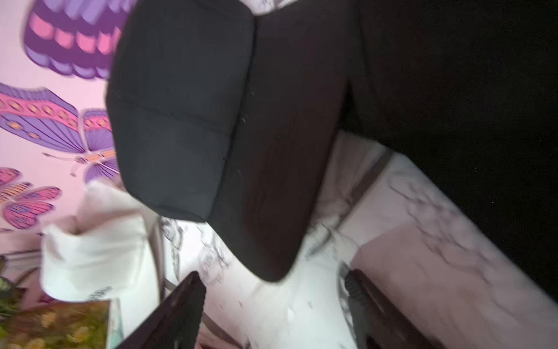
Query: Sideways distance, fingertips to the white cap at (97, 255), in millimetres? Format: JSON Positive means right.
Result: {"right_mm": -212}
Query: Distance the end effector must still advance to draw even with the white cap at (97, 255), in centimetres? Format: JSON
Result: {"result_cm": 10.3}
